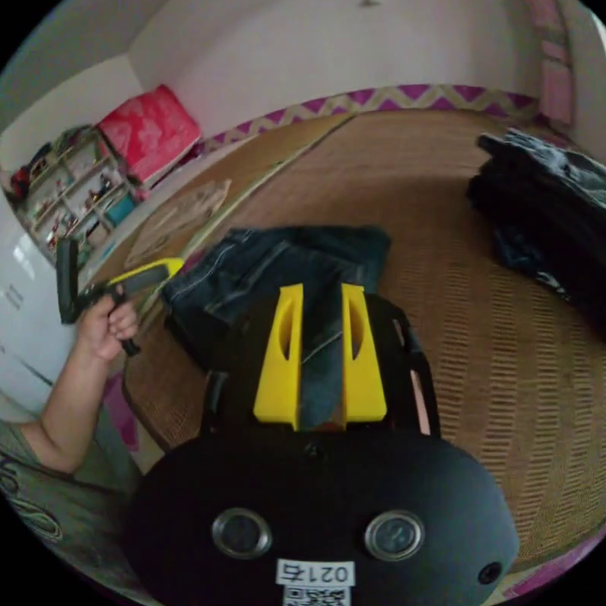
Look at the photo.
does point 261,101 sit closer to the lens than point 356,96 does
no
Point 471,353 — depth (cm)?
20.6
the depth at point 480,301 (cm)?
23.2
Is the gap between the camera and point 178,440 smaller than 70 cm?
yes
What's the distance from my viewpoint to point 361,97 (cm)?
117.5
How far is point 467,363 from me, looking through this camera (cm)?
20.2
